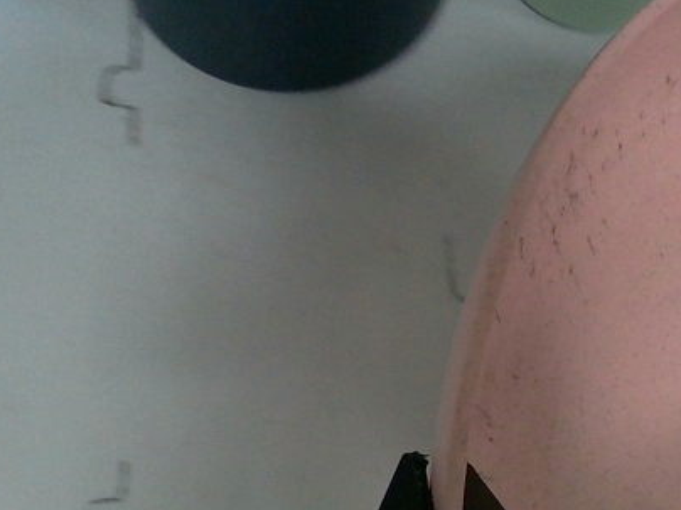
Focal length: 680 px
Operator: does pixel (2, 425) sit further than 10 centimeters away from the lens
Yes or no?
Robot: Yes.
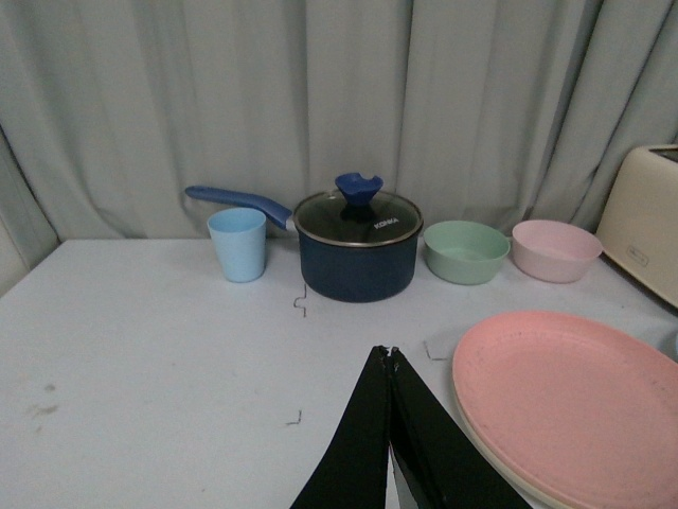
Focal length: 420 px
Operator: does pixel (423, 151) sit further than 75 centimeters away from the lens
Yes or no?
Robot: No.
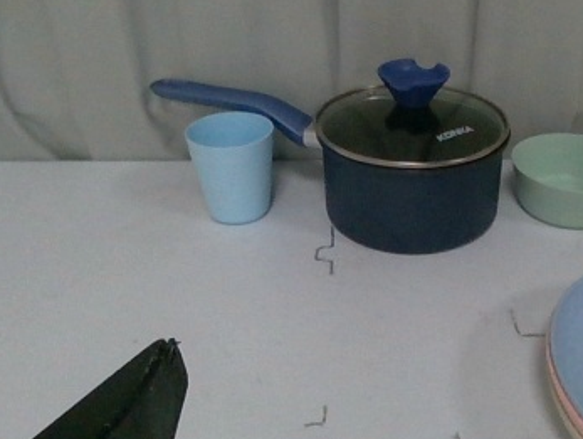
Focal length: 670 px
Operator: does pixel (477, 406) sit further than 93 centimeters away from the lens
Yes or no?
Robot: No.
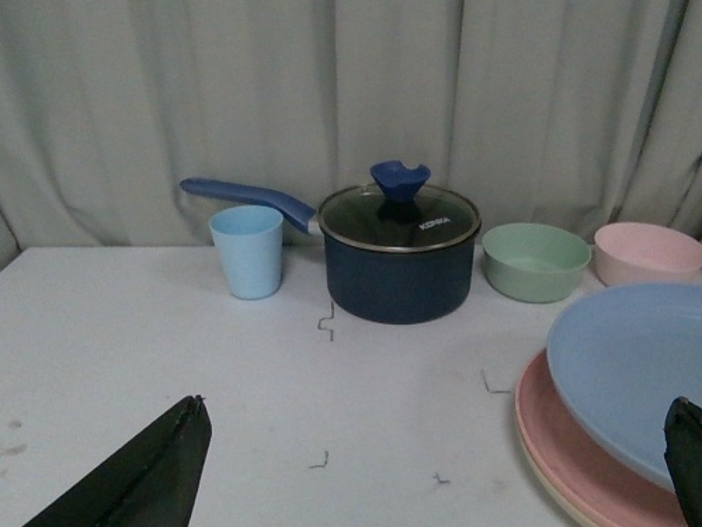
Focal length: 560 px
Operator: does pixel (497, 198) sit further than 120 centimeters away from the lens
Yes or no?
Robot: No.
